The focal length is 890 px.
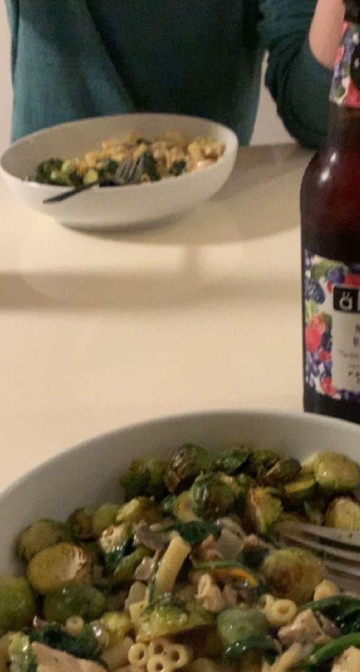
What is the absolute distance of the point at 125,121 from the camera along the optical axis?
142cm

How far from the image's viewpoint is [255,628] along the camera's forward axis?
0.52 metres

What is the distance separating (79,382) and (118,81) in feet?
3.11

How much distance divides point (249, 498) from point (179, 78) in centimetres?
124

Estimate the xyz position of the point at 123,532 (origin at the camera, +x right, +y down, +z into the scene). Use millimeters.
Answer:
(-39, 136, 612)

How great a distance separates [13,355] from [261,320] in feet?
0.86

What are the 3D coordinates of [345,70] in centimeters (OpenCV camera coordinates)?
(12, -19, 64)

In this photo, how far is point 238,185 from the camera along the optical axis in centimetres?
130

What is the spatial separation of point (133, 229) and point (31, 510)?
636 mm

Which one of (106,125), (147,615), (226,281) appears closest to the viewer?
(147,615)

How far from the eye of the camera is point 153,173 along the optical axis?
1207mm

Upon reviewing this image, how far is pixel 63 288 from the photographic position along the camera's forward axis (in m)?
1.06

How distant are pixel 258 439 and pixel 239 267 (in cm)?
43

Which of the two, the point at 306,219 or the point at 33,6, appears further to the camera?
the point at 33,6

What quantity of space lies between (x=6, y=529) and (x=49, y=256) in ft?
1.97

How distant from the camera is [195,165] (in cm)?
125

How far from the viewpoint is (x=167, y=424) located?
66cm

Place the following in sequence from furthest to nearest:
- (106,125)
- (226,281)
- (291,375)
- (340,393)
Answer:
(106,125)
(226,281)
(291,375)
(340,393)

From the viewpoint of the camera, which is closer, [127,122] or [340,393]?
[340,393]

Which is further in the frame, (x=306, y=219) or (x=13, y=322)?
(x=13, y=322)

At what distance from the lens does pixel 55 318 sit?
1000 mm

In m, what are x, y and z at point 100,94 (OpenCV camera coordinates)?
(-0.14, -0.44, 1.69)

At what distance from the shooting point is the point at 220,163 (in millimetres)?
1170
